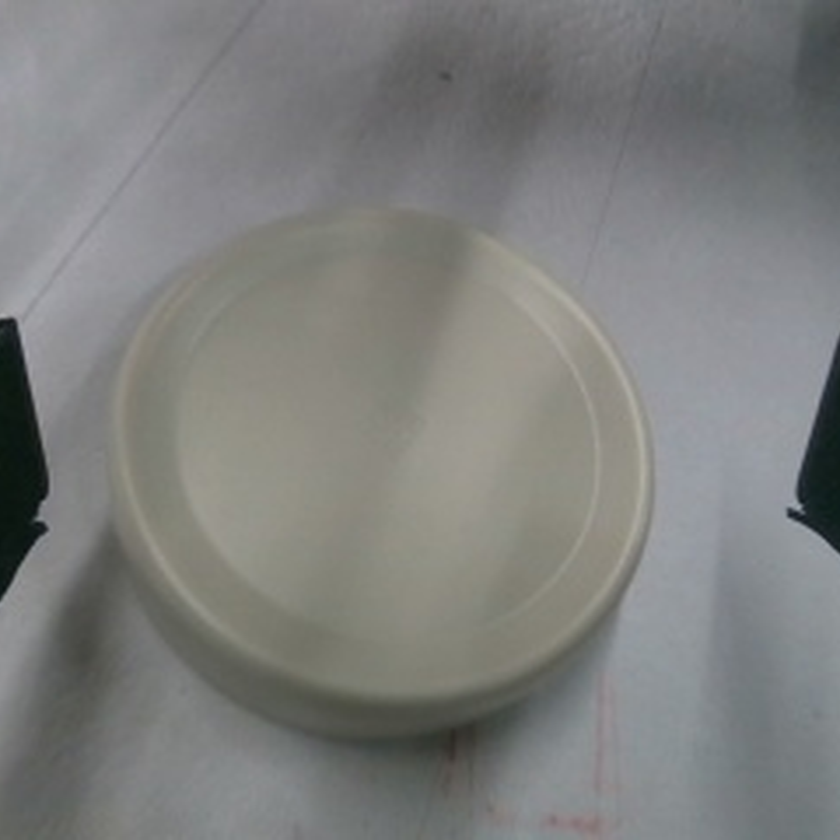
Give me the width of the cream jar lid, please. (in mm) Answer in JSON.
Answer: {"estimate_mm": 78}
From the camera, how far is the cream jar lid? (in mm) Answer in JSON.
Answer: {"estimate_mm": 110}
